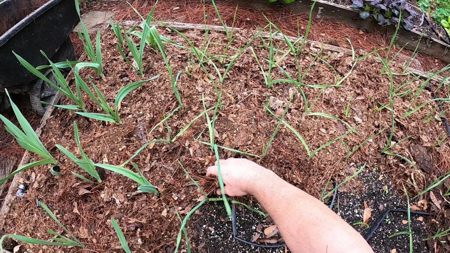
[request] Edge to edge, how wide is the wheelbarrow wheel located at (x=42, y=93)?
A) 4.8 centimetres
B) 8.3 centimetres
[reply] B
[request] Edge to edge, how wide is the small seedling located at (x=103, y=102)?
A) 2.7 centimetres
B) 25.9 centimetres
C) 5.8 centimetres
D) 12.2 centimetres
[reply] B
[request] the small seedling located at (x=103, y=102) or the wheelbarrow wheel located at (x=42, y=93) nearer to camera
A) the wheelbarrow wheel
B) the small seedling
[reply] B
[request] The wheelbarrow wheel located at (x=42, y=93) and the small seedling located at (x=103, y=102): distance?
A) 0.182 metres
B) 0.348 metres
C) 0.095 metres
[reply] B
